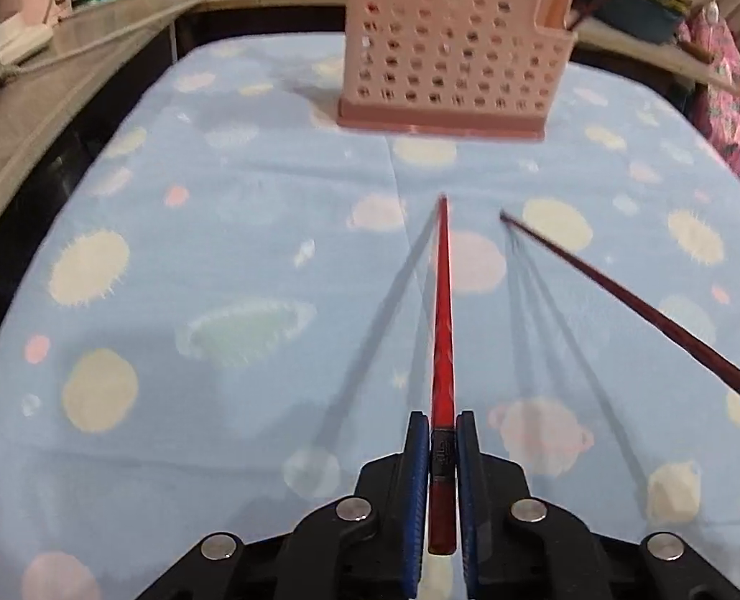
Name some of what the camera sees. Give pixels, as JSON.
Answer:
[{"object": "bright red chopstick", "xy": [442, 331]}]

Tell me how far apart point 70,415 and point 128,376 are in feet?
0.133

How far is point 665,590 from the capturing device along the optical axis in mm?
45

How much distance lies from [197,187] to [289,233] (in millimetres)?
87

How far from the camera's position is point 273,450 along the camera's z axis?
18.3 centimetres

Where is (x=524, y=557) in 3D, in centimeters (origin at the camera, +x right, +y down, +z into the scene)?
(2.6, 4.6, 6.6)

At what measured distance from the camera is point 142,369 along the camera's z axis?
0.202 metres

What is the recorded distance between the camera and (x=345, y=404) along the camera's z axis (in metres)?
0.198

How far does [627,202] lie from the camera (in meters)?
0.308

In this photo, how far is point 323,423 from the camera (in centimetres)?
19.2

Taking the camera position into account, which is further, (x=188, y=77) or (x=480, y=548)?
(x=188, y=77)

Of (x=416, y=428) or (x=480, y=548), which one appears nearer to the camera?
(x=480, y=548)

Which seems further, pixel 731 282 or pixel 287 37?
pixel 287 37

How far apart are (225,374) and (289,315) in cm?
4.5

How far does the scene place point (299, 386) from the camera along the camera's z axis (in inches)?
7.99

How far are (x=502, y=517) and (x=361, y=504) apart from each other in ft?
0.090

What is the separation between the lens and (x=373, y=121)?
34.1 cm

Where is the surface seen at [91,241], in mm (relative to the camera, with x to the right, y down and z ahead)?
(-191, -39, 255)
